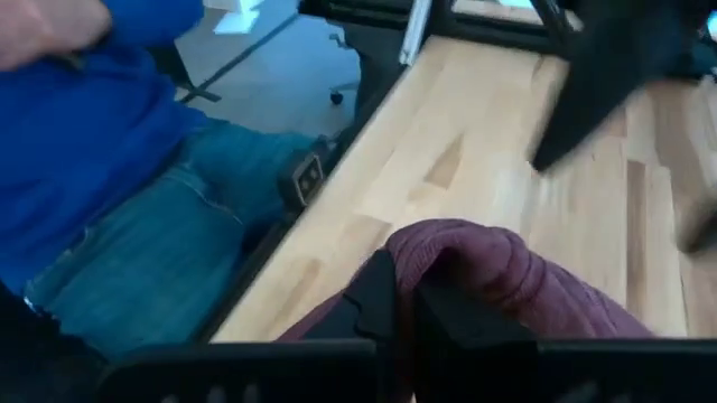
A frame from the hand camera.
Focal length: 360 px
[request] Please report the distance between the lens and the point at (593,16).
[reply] about 12.2 centimetres
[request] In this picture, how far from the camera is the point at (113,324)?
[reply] about 46.7 centimetres
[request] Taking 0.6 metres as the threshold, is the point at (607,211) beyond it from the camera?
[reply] no
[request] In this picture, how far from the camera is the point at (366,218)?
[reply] about 38.9 centimetres
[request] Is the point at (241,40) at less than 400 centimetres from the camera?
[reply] yes
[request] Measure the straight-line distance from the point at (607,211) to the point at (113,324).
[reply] about 60.9 centimetres
